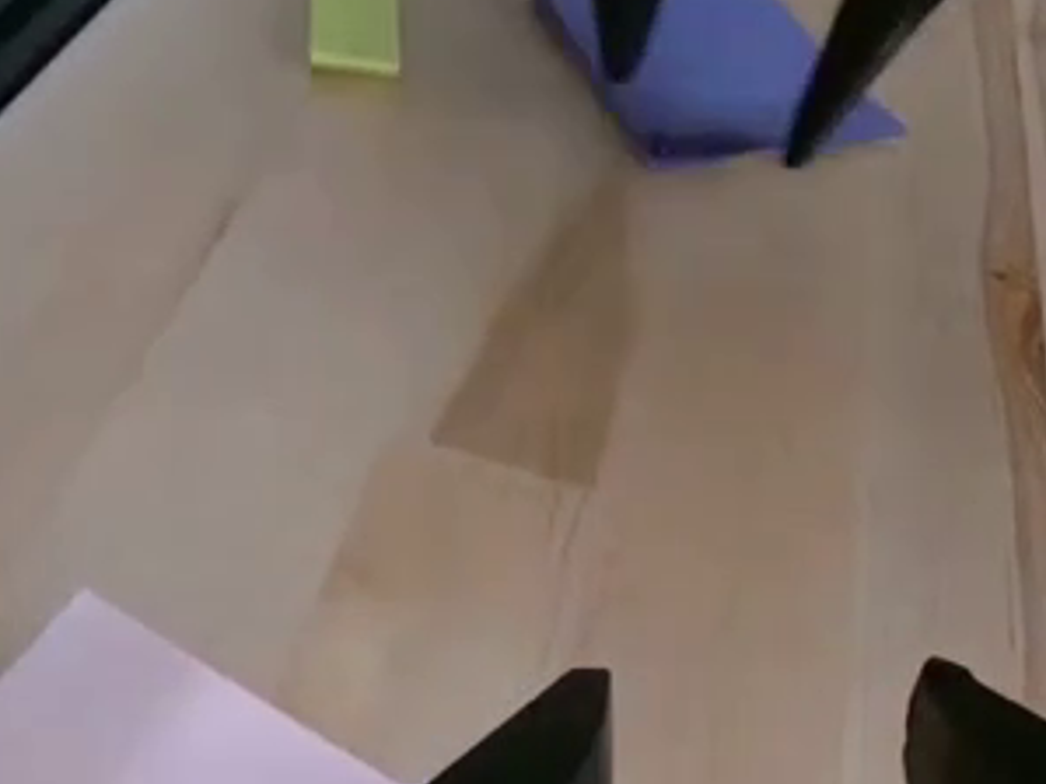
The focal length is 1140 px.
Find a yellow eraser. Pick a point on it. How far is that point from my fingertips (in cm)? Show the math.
Where the fingertips would meet: at (780, 713), depth ~ 10.9 cm
Yellow eraser: at (351, 15), depth ~ 27.2 cm
Forward = object depth - fingertip depth = 27.2 - 10.9 = 16.3 cm
Right of the fingertips ~ -8.8 cm
Down from the fingertips ~ -14.0 cm
Distance = sqrt(forward**2 + right**2 + down**2) = sqrt(16.3**2 + (-8.8)**2 + (-14.0)**2) = 23.2 cm
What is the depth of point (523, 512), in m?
0.203
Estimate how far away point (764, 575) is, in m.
0.208
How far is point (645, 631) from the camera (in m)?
0.195
